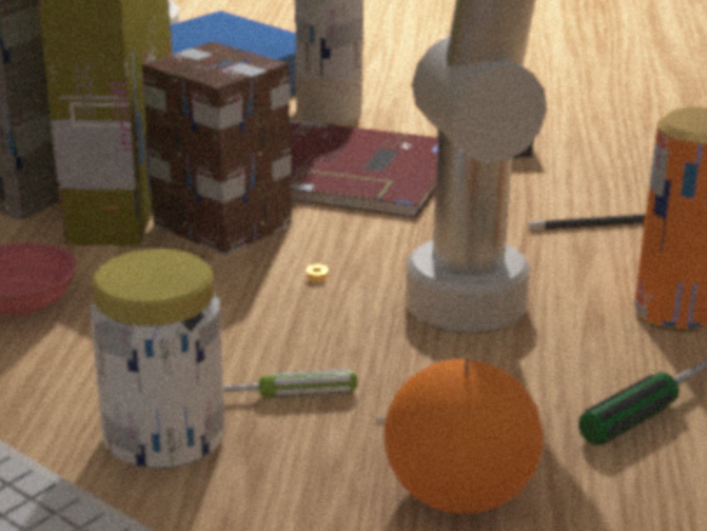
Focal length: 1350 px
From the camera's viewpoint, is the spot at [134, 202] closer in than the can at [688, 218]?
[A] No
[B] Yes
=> [A]
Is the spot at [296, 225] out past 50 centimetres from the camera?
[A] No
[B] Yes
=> [B]
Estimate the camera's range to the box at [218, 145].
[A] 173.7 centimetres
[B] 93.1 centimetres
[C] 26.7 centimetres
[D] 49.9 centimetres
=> [B]
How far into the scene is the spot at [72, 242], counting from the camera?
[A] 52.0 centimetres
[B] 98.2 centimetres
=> [B]
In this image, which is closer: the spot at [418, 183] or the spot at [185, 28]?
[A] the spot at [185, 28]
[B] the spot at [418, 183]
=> [B]
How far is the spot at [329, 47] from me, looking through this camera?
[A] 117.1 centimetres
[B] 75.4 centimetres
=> [A]
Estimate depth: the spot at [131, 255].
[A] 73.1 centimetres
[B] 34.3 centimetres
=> [A]
